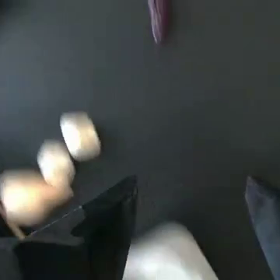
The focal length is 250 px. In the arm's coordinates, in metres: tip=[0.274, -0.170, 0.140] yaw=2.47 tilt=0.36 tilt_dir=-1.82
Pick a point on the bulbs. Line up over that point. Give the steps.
Bulbs: pixel (80, 133)
Spot straight below the gripper: (203, 157)
Offset right in the image ≈ -0.129 m
Offset up in the image ≈ 0.025 m
Image right, in the arm's axes = (cos(yaw), sin(yaw)) = (cos(2.47), sin(2.47)) = (-0.783, 0.622)
Image up, in the arm's axes = (-sin(yaw), cos(yaw)) = (-0.622, -0.783)
Move = offset right · image right + offset up · image up = -0.129 · (-0.783, 0.622) + 0.025 · (-0.622, -0.783) = (0.085, -0.100) m
New position = tip + move = (0.274, -0.170) + (0.085, -0.100) = (0.359, -0.270) m
Length of the move = √(0.085² + (-0.100)²) = 0.131 m
Lined up to begin with (within 0.02 m)? 0.131 ≥ 0.02, so no
